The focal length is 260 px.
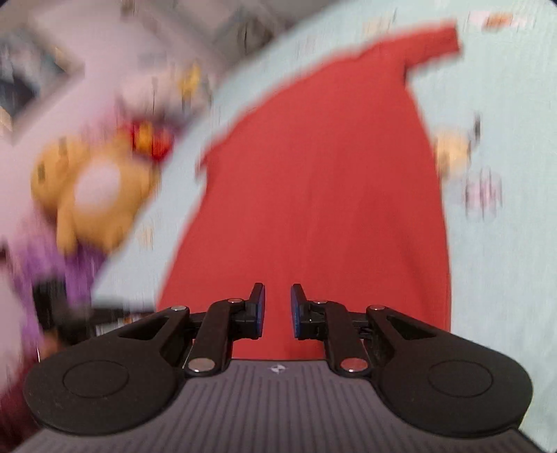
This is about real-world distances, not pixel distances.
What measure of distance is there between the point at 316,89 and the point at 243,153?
0.202 meters

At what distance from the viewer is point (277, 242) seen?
29.2 centimetres

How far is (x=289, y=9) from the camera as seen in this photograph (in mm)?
1699

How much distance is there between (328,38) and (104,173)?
97.7 centimetres

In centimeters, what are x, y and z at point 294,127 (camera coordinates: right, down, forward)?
(2.7, -17.7, 43.5)

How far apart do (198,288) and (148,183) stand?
800 millimetres

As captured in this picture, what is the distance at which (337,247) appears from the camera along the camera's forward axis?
0.757 ft

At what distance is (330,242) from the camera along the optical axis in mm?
240

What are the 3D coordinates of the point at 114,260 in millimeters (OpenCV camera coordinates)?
(-637, 124, 856)

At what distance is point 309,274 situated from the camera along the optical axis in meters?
0.237

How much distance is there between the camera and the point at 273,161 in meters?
0.415

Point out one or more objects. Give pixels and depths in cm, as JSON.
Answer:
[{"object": "yellow plush toy", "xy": [93, 194], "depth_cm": 82.6}]

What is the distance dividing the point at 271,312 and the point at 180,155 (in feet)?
3.184

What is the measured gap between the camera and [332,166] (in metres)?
0.297

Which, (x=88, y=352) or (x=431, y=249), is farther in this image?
(x=431, y=249)

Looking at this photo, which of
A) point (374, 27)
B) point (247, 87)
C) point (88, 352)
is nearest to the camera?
point (88, 352)

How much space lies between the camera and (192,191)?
634 millimetres

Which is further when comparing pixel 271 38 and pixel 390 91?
pixel 271 38
